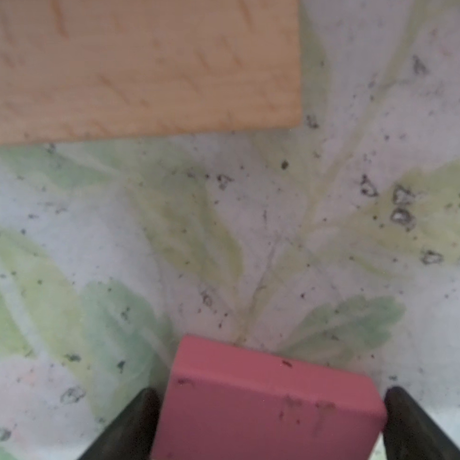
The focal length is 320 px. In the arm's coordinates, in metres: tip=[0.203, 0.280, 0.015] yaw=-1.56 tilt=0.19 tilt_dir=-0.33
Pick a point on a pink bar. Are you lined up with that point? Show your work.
Pink bar: at (265, 419)
Where the gripper would land: (268, 407)
Offset right in the picture ≈ -0.001 m
Offset up in the picture ≈ 0.006 m (measured parallel to the ground, though from here the point appears below the landing spot)
Picture right, in the arm's axes = (cos(yaw), sin(yaw)) = (cos(-1.56), sin(-1.56)) = (0.011, -1.000)
Picture up, in the arm's axes = (-sin(yaw), cos(yaw)) = (1.000, 0.011)
Move = offset right · picture right + offset up · picture up = -0.001 · (0.011, -1.000) + 0.006 · (1.000, 0.011) = (0.006, 0.001) m
Target = tip + move = (0.203, 0.280) + (0.006, 0.001) = (0.209, 0.281) m
Distance to move = √(0.006² + 0.001²) = 0.006 m
Lined up (within 0.02 m)? 0.006 < 0.02, so yes
